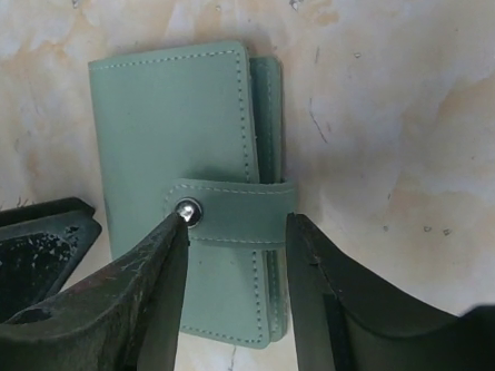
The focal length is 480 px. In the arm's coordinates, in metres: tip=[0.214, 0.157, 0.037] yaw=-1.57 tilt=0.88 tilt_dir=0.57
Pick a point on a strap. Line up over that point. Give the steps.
Strap: pixel (246, 207)
Where the gripper would land: (251, 215)
Offset right in the picture ~ -0.002 m
Offset up in the picture ~ 0.002 m
Picture right, in the arm's axes = (cos(yaw), sin(yaw)) = (cos(-1.57), sin(-1.57)) = (0.001, -1.000)
Picture up, in the arm's axes = (-sin(yaw), cos(yaw)) = (1.000, 0.001)
Move = offset right * picture right + offset up * picture up = -0.002 * (0.001, -1.000) + 0.002 * (1.000, 0.001) = (0.002, 0.002) m
Goal = tip + move = (0.214, 0.157) + (0.002, 0.002) = (0.216, 0.159) m
Distance to move = sqrt(0.002**2 + 0.002**2) = 0.003 m
Lined up before the move (within 0.02 m)? 0.003 < 0.02, so yes
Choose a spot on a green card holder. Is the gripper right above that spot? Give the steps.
Green card holder: pixel (184, 100)
Where the gripper would land: (251, 215)
Offset right in the picture ~ -0.029 m
Offset up in the picture ~ 0.035 m
Picture right, in the arm's axes = (cos(yaw), sin(yaw)) = (cos(-1.57), sin(-1.57)) = (0.001, -1.000)
Picture up, in the arm's axes = (-sin(yaw), cos(yaw)) = (1.000, 0.001)
Move = offset right * picture right + offset up * picture up = -0.029 * (0.001, -1.000) + 0.035 * (1.000, 0.001) = (0.035, 0.029) m
Goal = tip + move = (0.214, 0.157) + (0.035, 0.029) = (0.249, 0.186) m
Distance to move = sqrt(0.035**2 + 0.029**2) = 0.045 m
Lined up (within 0.02 m)? 0.045 >= 0.02, so no
